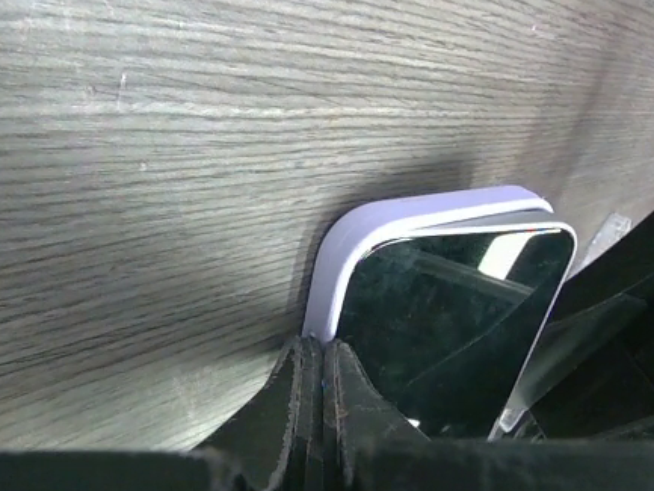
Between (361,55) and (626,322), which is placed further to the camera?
(626,322)

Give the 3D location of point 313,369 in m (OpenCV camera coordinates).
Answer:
(-0.003, 0.025, 0.116)

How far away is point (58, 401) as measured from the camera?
10.2 cm

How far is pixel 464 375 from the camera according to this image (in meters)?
0.186

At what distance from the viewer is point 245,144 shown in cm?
10.8

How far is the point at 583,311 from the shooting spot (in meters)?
0.209

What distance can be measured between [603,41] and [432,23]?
11.6 cm

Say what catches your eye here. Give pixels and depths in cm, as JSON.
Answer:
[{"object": "dark screen", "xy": [452, 328], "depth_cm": 16.8}]

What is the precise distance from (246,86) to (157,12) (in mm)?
21

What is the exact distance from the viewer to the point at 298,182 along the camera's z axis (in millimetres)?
124

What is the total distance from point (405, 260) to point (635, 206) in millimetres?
338

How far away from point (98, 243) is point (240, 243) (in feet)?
0.103

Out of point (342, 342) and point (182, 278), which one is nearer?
point (182, 278)

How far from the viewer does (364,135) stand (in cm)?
13.4

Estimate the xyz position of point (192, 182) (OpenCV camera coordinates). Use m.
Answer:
(-0.023, -0.011, 0.103)

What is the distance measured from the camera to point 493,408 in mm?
207

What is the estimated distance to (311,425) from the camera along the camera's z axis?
0.288 ft

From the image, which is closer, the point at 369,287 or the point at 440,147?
the point at 369,287
